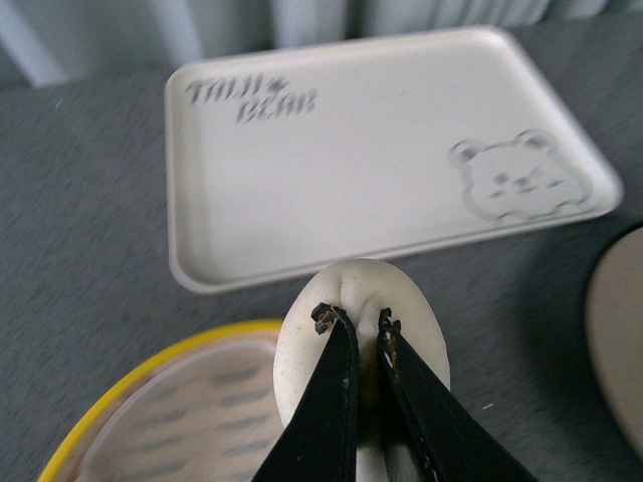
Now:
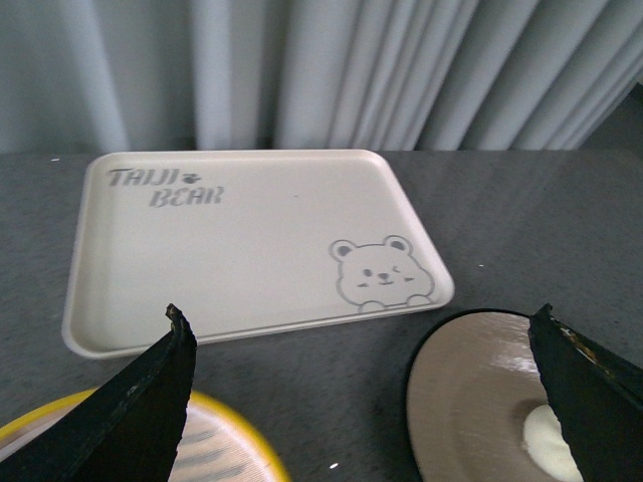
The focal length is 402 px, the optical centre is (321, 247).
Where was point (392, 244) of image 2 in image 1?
[529, 141]
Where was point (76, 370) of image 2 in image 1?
[191, 305]
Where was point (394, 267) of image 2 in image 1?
[535, 169]
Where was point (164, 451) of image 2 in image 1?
on the gripper
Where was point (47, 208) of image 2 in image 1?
[132, 133]
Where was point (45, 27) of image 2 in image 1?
out of view
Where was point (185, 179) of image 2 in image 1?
[271, 86]
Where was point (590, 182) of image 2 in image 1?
out of view
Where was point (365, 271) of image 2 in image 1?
[498, 177]
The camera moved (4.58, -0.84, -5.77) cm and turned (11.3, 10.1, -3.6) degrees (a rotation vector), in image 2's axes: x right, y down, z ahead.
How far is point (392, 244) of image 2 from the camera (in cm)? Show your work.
Match in image 1: (529, 141)
Lens distortion: small
Corrected for the turn = (529, 141) rotated by (-11.3, -10.1, 3.6) degrees = (445, 237)
Disparity in x = 445 - 392 = 53 px
Pixels from centre = 445 - 321 = 124 px
Depth = (focal length * move right - pixels from centre * move ahead) / disparity = (402 * 4.58 - 124 * (-5.77)) / 53 = (1841.16 - (-715.48)) / 53 = 2556.64 / 53 = 48.2 cm
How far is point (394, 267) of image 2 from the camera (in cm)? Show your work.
Match in image 1: (535, 169)
Lens distortion: small
Corrected for the turn = (535, 169) rotated by (-11.3, -10.1, 3.6) degrees = (450, 262)
Disparity in x = 450 - 394 = 56 px
Pixels from centre = 450 - 321 = 129 px
Depth = (focal length * move right - pixels from centre * move ahead) / disparity = (402 * 4.58 - 129 * (-5.77)) / 56 = (1841.16 - (-744.33)) / 56 = 2585.49 / 56 = 46.2 cm
